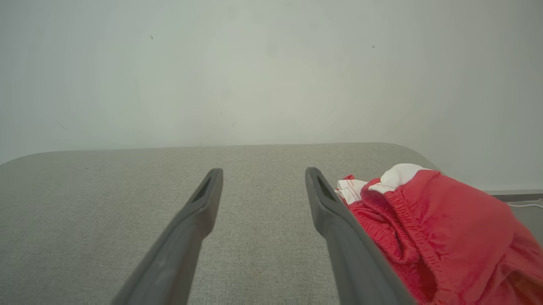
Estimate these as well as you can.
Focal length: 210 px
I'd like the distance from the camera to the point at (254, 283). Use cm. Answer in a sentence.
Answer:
The distance between the lens and the point at (254, 283) is 18.4 cm.
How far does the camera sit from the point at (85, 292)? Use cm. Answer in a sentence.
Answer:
The point at (85, 292) has a depth from the camera of 17.5 cm.
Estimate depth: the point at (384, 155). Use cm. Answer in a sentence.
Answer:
The camera sees the point at (384, 155) at a depth of 36.5 cm.
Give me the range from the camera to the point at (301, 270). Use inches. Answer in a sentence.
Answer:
The range from the camera to the point at (301, 270) is 7.6 in.
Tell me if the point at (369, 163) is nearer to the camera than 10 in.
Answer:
No
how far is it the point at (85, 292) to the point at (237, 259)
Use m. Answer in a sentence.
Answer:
The actual distance between the point at (85, 292) and the point at (237, 259) is close to 0.136 m.
